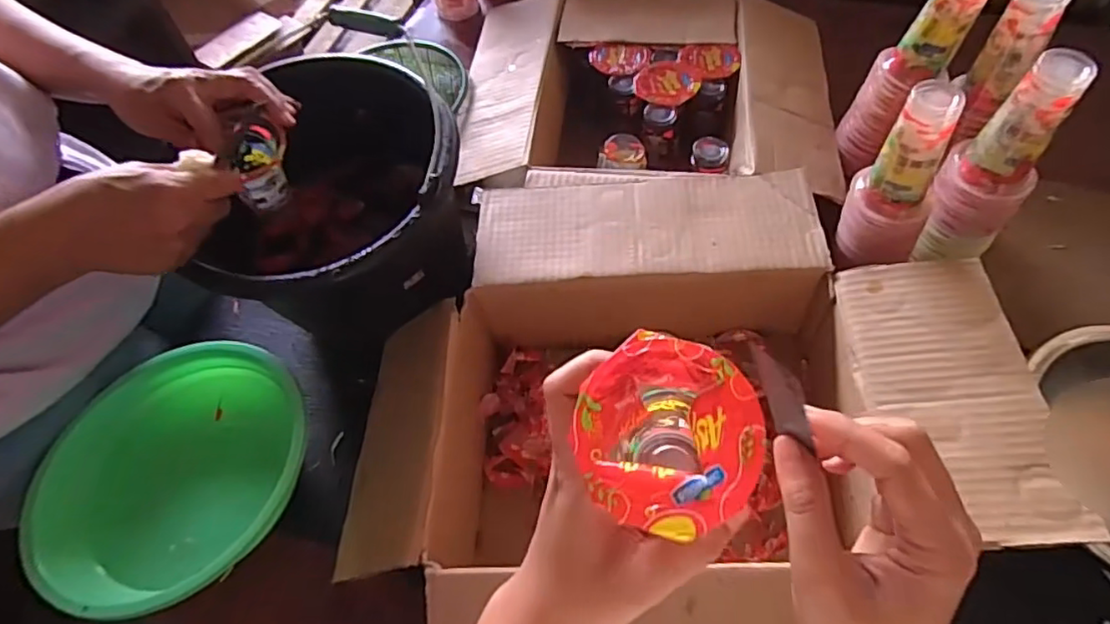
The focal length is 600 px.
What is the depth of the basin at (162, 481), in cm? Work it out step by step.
Edge pixels: (283, 362), (45, 602)
Actual size ≈ 31.9 cm
Apparent size = √((283 - 45)² + (602 - 362)²) = 338 px
Depth = focal length × actual size / apparent size = 600 × 31.9 / 338 = 56.6 cm
